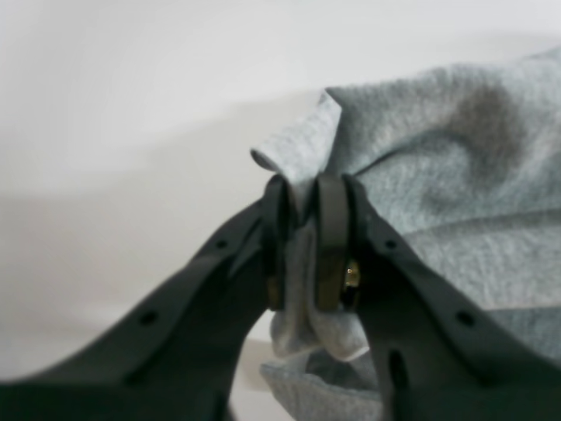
Let me know the depth of the spot at pixel <548, 255>. [centimeters]
12.9 cm

How much distance lies between the spot at pixel <437, 101> and the spot at pixel <548, 255>, point to point? [centimeters]
8.4 cm

Compute the depth of the spot at pixel <532, 110> in camera coordinates. [centimeters]
11.4 cm

Measure how far the spot at pixel <85, 307> and the spot at pixel <532, 110> are from each other. [centimeters]
28.9 cm

Which is closer to where the photo was taken from, the spot at pixel <360, 77> or the spot at pixel <437, 101>?
the spot at pixel <437, 101>

